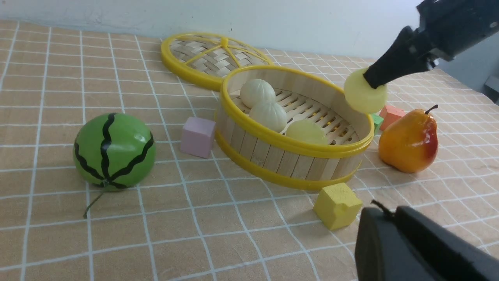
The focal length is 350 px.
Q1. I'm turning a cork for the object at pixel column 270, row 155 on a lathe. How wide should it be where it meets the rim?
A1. About 8.2 in.

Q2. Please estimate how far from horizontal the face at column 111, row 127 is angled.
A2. About 16 deg.

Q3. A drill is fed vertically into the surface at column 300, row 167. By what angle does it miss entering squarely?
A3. About 89 deg.

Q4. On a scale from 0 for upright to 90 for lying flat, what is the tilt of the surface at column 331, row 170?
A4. About 0 deg.

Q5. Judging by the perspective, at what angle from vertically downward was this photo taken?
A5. About 57 deg.

